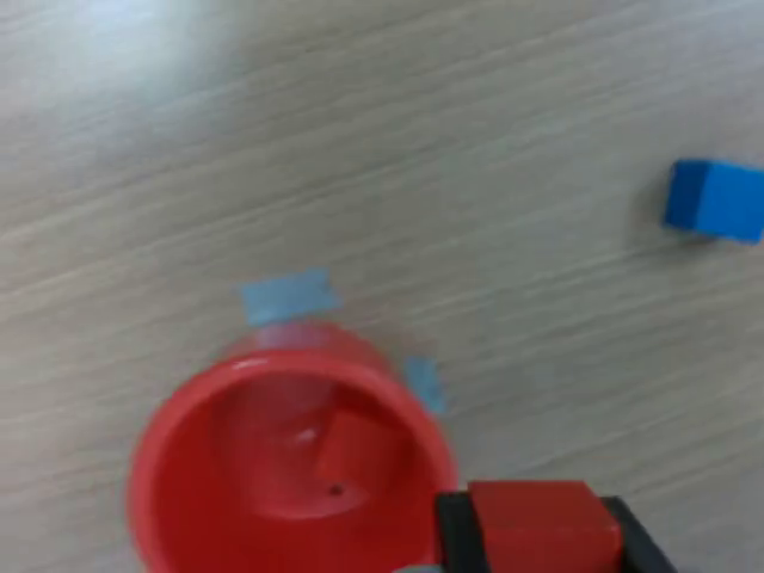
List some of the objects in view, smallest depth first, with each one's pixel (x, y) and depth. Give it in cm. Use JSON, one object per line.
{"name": "blue cube", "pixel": [714, 198], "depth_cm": 25.1}
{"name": "blue tape piece", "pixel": [309, 291], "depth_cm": 27.5}
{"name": "red cup", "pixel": [302, 449], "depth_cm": 28.1}
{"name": "blue tape piece", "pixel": [420, 373], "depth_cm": 28.4}

